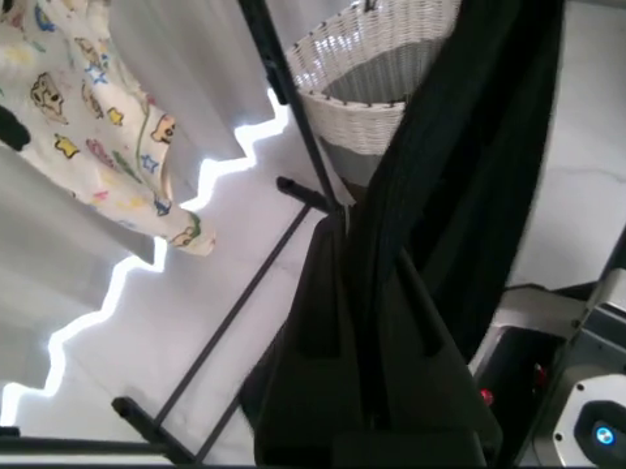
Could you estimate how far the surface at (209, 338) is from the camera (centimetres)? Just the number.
111.4

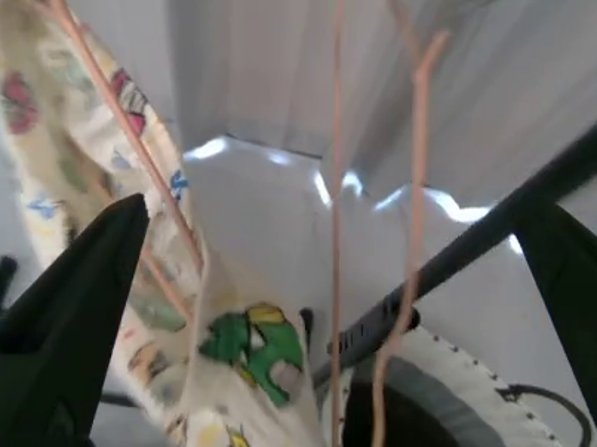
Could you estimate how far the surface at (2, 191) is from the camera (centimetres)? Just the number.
123.0

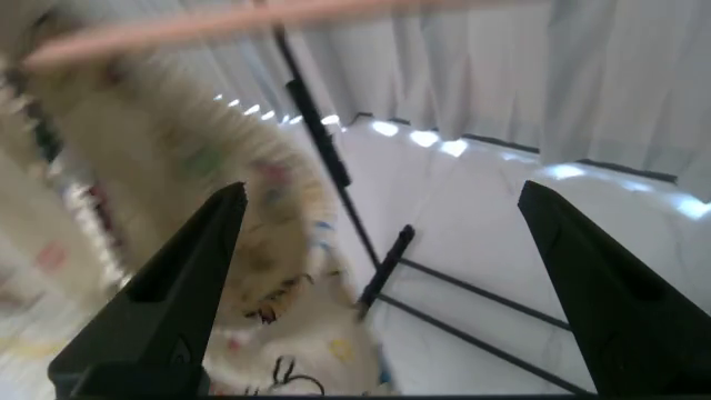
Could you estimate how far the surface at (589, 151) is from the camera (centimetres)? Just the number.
123.2

